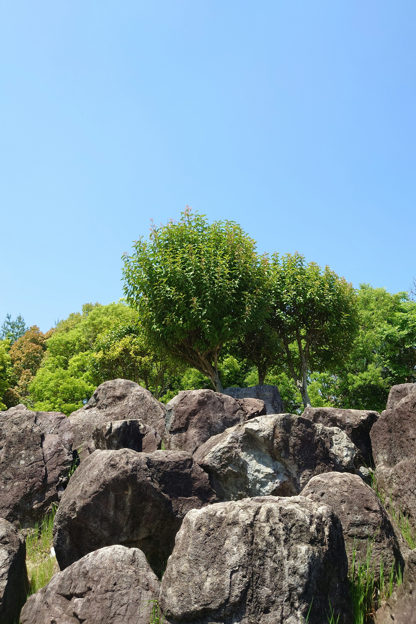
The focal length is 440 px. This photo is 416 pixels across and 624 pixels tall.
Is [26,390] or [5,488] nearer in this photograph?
[5,488]

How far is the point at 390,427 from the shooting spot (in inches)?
261

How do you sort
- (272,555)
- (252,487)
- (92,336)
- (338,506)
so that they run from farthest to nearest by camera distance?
(92,336), (252,487), (338,506), (272,555)

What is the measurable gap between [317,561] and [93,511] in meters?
2.64

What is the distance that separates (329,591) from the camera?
3734mm

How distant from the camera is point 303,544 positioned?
12.1ft

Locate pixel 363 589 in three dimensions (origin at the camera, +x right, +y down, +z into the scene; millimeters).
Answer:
(1488, 2650, 4180)

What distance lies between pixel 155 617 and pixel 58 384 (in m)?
23.2

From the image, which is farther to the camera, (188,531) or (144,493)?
(144,493)

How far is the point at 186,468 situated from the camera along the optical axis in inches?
222

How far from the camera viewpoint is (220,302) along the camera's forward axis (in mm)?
14758

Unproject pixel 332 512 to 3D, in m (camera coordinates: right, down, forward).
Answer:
(1.15, 1.85, 4.04)

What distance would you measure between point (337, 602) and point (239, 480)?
2.24 metres

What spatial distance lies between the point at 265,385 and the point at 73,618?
1000 cm

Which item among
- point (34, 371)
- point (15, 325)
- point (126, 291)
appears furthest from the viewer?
point (15, 325)

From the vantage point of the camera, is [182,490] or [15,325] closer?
[182,490]

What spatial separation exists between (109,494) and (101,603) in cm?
125

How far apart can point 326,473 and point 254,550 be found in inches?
72.7

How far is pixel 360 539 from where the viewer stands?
4531 millimetres

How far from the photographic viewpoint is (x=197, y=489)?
18.4 feet

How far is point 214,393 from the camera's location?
7.67 meters

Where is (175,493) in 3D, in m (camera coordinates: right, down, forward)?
(-0.40, 2.24, 5.40)

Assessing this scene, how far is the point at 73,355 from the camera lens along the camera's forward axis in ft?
116
